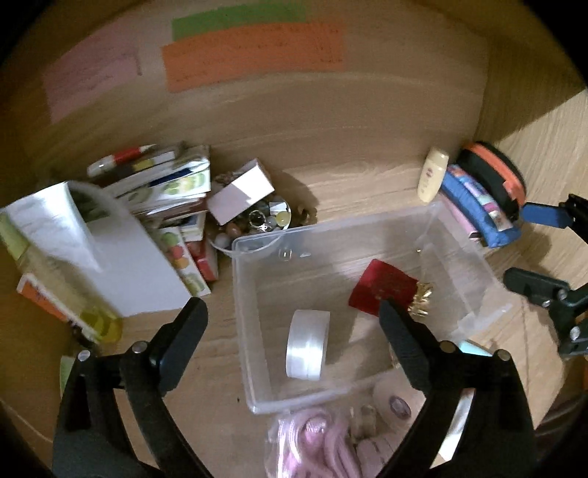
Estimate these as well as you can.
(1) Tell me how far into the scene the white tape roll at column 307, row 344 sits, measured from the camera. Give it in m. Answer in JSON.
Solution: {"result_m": 0.156}
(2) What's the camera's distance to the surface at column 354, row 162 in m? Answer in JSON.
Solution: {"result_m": 0.320}
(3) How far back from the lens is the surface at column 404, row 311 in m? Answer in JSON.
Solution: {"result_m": 0.091}
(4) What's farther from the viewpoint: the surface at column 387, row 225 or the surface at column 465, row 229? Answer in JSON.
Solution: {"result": "surface at column 465, row 229"}
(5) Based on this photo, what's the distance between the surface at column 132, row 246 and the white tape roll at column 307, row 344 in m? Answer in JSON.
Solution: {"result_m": 0.171}
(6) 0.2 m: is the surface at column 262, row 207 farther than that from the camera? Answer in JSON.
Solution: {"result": true}
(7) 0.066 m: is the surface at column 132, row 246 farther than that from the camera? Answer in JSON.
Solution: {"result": true}
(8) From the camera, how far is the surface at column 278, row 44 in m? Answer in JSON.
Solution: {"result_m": 0.179}
